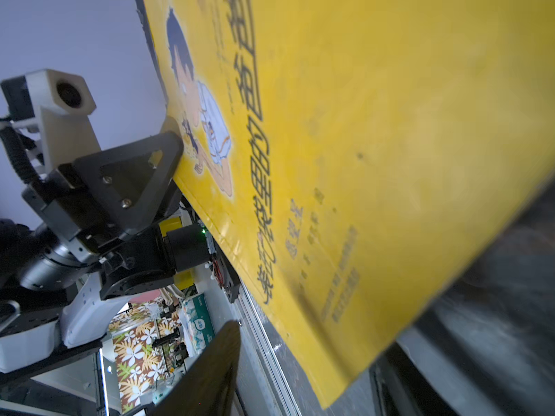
Q: Would you say the point at column 221, row 123 sits under 30 cm away from the camera?
A: Yep.
Q: Would you say the point at column 270, row 366 sits under 38 cm away from the camera?
A: Yep.
Q: Would you say the point at column 33, row 343 sits under 60 cm away from the camera?
A: Yep.
Q: Would you say the point at column 56, row 117 sits under 30 cm away from the camera?
A: Yep.
Q: Would you say the point at column 509, row 333 sits under 11 cm away from the camera?
A: Yep.
Q: Would you say the point at column 480, row 380 sits under 3 cm away from the camera?
A: Nope.
